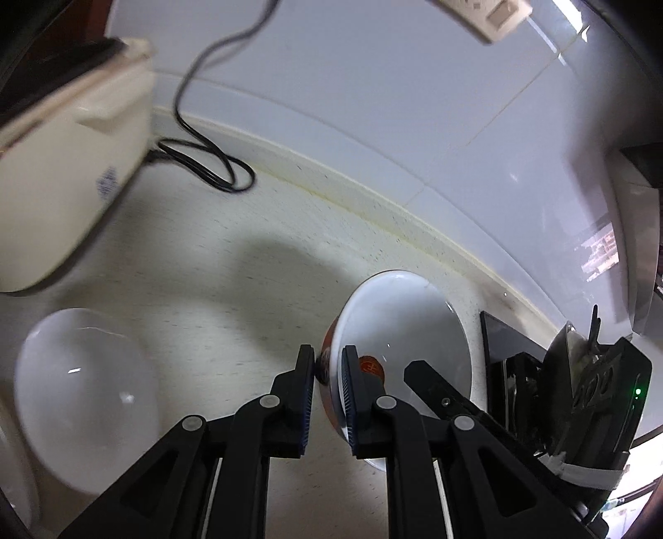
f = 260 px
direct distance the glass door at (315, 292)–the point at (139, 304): No glass door in this image.
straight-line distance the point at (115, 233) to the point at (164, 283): 0.086m.
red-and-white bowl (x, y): (398, 340)
